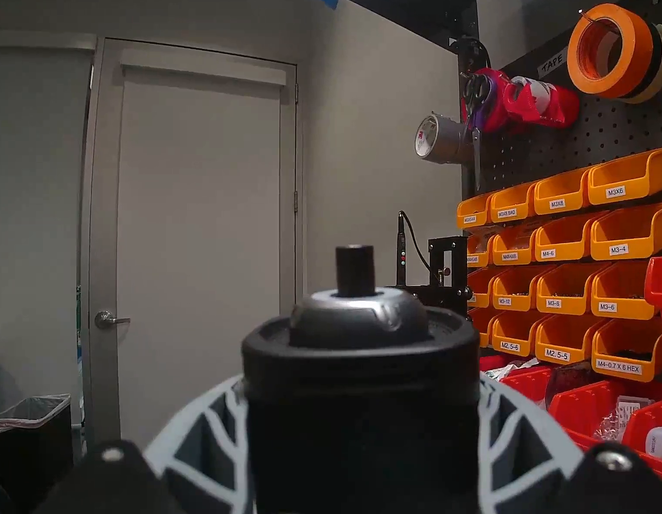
> How far away from the viewer does the spot at <70, 452> sit in m?
About 1.84 m
> How far away from the viewer does the spot at <516, 443> sit in m?
About 0.09 m
> How far away from the viewer does the spot at <50, 133> sit in m?
About 2.03 m
> How far away from the viewer does the spot at <633, 97> sit in m?
About 0.50 m
> How far away from the viewer does the spot at <176, 148> sit in m?
About 2.24 m
> How far away from the viewer does the spot at <216, 20> sit in m?
About 2.29 m
> From where this photo was taken, how far away is the spot at <222, 270> in m?
About 2.28 m
